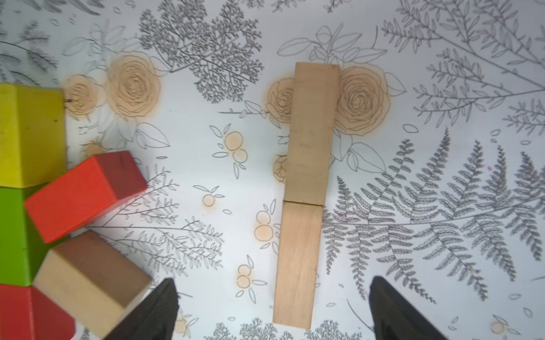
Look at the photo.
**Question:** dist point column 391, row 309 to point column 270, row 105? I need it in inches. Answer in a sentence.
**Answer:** The distance separating point column 391, row 309 and point column 270, row 105 is roughly 4.5 inches.

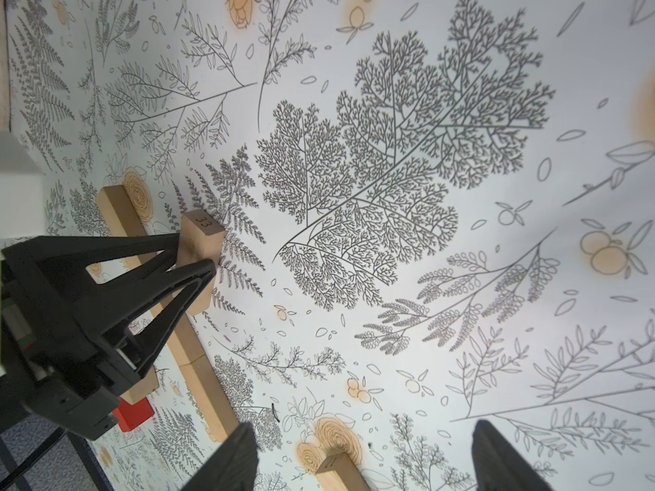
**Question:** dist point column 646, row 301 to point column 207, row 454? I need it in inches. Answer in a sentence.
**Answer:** The distance separating point column 646, row 301 and point column 207, row 454 is roughly 15.7 inches.

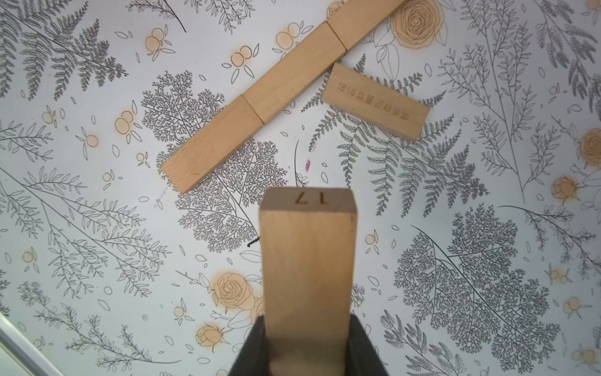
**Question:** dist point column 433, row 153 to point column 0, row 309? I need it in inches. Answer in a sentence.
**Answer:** The distance separating point column 433, row 153 and point column 0, row 309 is roughly 13.8 inches.

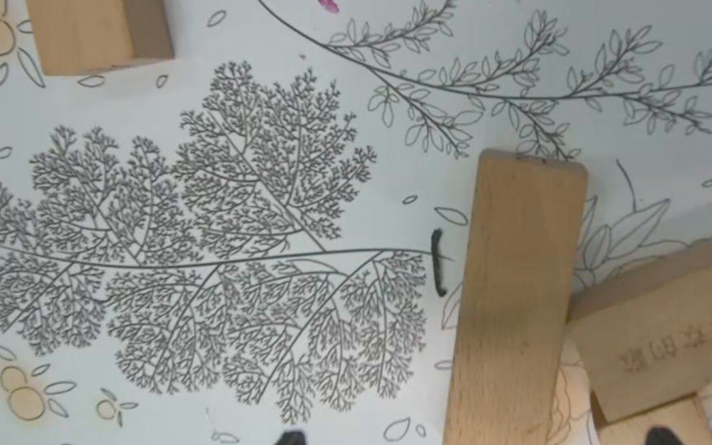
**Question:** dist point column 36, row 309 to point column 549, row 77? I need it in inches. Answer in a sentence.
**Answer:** The distance separating point column 36, row 309 and point column 549, row 77 is roughly 6.1 inches.

